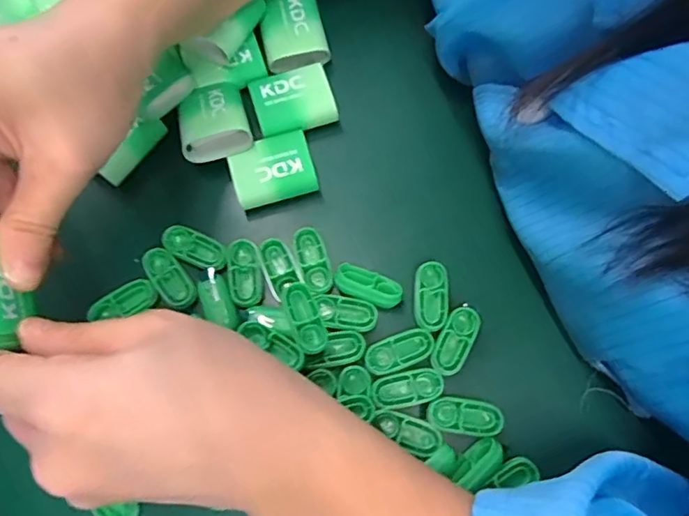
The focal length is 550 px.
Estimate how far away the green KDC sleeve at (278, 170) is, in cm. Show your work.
Endpoints: (232, 181), (312, 159)
True size ≈ 4.3 cm
Apparent size = √((312 − 232)² + (181 − 159)²) = 83 px
Depth = focal length × true size ÷ apparent size = 550 × 4.3 ÷ 83 = 28.5 cm
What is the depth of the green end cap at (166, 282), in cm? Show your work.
Endpoints: (151, 249), (188, 307)
True size ≈ 3.5 cm
Apparent size = √((188 − 151)² + (307 − 249)²) = 69 px
Depth = focal length × true size ÷ apparent size = 550 × 3.5 ÷ 69 = 27.9 cm
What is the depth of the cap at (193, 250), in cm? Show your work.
Endpoints: (162, 234), (226, 262)
True size ≈ 3.5 cm
Apparent size = √((226 − 162)² + (262 − 234)²) = 70 px
Depth = focal length × true size ÷ apparent size = 550 × 3.5 ÷ 70 = 27.5 cm
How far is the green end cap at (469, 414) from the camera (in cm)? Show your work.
Endpoints: (426, 409), (504, 423)
True size ≈ 3.7 cm
Apparent size = √((504 − 426)² + (423 − 409)²) = 79 px
Depth = focal length × true size ÷ apparent size = 550 × 3.7 ÷ 79 = 25.8 cm
